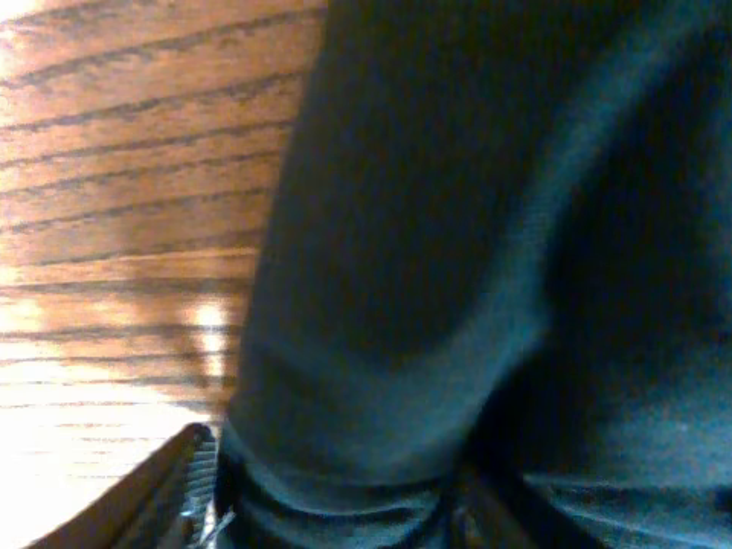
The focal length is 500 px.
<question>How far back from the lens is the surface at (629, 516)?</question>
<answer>That's 97mm.</answer>
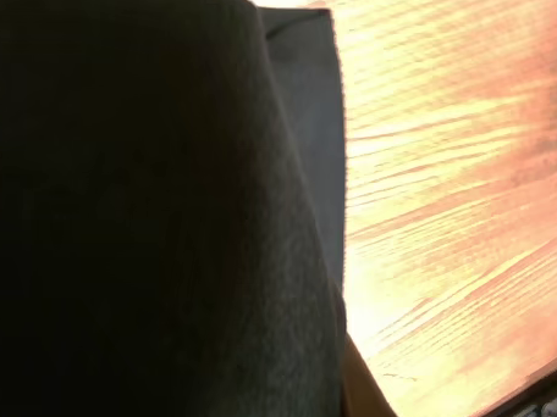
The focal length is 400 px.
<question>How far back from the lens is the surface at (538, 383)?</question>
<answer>That's 450mm.</answer>
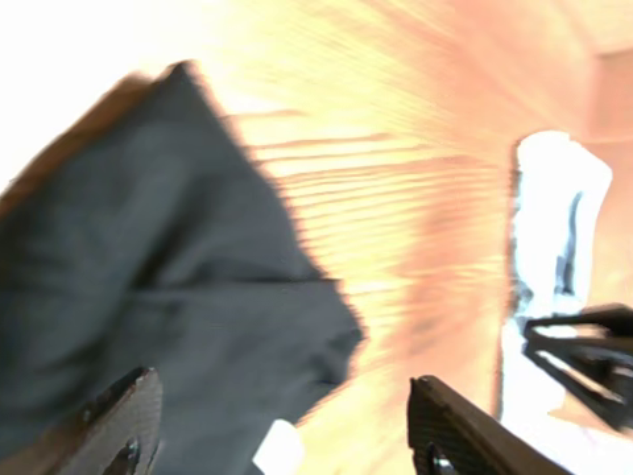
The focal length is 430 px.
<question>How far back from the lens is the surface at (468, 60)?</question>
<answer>That's 446mm.</answer>
